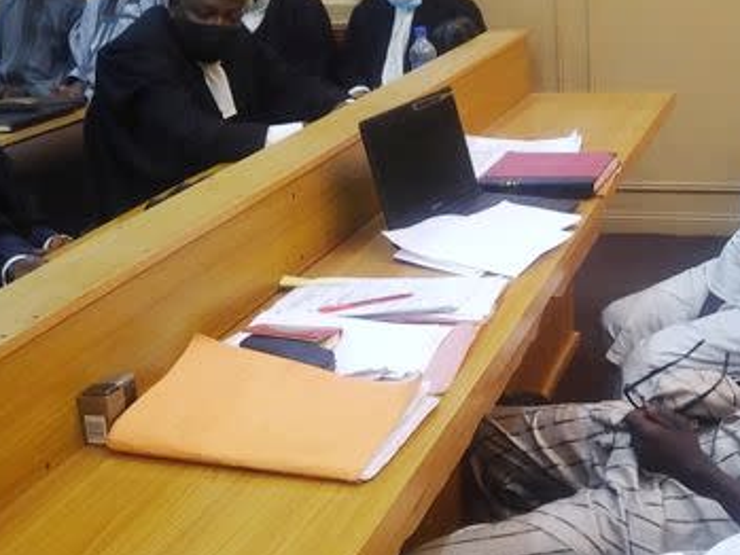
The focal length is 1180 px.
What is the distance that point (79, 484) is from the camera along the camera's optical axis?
1.43m

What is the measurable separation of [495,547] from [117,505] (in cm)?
52

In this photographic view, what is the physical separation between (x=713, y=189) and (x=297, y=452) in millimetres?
3340

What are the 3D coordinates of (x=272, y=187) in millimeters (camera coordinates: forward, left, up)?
(2028, 160, 153)

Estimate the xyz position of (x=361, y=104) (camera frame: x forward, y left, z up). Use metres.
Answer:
(2.70, 0.02, 0.39)

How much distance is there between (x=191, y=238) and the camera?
1757 millimetres

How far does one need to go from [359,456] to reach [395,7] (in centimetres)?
327

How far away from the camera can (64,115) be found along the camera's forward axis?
4.11m

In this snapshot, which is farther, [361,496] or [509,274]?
[509,274]

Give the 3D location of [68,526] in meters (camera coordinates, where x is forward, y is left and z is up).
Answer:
(1.35, 0.32, -0.27)

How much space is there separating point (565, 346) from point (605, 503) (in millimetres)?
1824

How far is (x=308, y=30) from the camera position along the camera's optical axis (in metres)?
4.72

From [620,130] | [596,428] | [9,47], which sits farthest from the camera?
[9,47]

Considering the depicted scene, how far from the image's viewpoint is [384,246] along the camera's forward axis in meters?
2.23

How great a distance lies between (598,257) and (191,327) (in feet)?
9.22

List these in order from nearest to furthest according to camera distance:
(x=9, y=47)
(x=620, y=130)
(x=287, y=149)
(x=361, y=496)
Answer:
(x=361, y=496) → (x=287, y=149) → (x=620, y=130) → (x=9, y=47)

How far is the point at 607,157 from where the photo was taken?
2.63m

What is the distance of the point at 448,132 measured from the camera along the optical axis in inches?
95.1

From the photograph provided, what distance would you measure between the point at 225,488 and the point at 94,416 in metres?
0.23

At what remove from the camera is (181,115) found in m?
3.35

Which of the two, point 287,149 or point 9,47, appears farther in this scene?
point 9,47

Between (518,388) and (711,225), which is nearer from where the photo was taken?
(518,388)

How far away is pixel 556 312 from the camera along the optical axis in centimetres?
340
